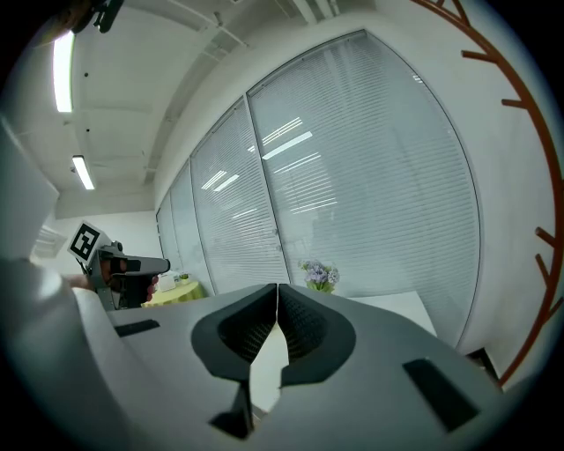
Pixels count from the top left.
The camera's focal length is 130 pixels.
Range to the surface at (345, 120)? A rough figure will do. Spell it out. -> five hundred fifty-eight millimetres
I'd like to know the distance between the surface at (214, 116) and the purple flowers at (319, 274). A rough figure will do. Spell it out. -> one thousand seven hundred three millimetres
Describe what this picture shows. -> A fisheye wrist view shows dark gripper fingers in front, a bunch of purple flowers with green leaves behind them, a second gripper-like device with a square marker at left, and big glass panels with blinds in a white room.
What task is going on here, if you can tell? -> No clear task is visible; the gripper in front doesn't appear to be holding anything.
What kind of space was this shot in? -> It's an indoor room with white walls, strip lights on the ceiling and large glass panels with blinds.
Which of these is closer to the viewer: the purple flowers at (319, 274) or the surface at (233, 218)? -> the purple flowers at (319, 274)
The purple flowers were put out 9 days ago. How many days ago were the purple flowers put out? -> They were put out 9 days ago.
